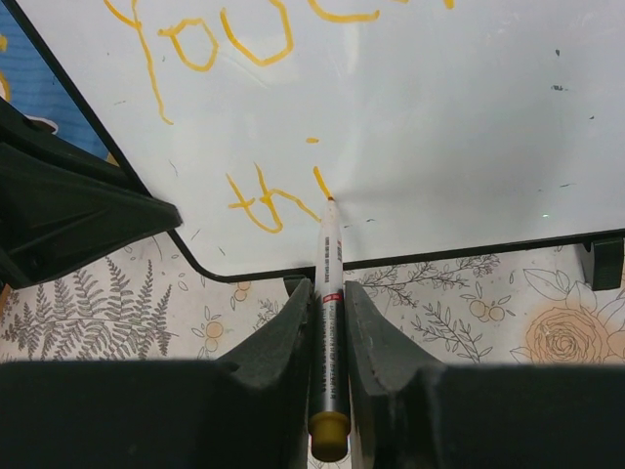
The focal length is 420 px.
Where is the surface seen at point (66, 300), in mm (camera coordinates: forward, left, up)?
(335, 190, -51)

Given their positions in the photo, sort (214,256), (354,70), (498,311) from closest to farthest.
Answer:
(354,70)
(498,311)
(214,256)

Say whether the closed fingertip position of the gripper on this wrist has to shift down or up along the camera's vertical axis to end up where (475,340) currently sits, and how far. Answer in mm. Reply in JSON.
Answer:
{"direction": "down", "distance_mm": 40}

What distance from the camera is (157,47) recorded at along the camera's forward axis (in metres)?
0.179

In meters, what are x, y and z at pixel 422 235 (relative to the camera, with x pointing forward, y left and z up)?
(0.217, -0.057, -0.001)

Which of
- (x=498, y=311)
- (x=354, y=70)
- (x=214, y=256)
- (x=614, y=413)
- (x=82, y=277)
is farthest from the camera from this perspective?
(x=82, y=277)

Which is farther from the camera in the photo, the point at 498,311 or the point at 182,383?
the point at 498,311

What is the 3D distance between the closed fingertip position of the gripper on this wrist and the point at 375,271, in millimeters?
117

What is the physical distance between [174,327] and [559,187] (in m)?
0.252

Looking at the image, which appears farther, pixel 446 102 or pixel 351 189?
pixel 351 189

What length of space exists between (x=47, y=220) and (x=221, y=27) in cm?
13.3

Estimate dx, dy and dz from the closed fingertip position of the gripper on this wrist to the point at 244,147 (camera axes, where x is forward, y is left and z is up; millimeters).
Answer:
(54, 39, 61)

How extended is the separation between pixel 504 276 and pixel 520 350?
0.136 ft

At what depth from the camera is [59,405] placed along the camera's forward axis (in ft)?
0.108

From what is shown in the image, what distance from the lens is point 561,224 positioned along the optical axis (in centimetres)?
19.6

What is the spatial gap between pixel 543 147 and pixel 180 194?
0.179 meters

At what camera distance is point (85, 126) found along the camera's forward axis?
0.347 meters

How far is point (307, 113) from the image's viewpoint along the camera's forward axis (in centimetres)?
18.5

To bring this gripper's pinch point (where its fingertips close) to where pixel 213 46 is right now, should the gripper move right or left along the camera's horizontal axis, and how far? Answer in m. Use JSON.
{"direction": "left", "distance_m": 0.047}

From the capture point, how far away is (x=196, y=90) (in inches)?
7.42

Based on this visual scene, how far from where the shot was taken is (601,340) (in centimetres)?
21.3

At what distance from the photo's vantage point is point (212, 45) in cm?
17.4

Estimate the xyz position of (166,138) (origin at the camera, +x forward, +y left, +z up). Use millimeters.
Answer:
(209, 71, 47)

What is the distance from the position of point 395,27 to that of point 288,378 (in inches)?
5.38

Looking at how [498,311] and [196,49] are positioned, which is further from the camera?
[498,311]

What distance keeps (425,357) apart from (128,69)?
0.580ft

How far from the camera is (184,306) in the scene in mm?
299
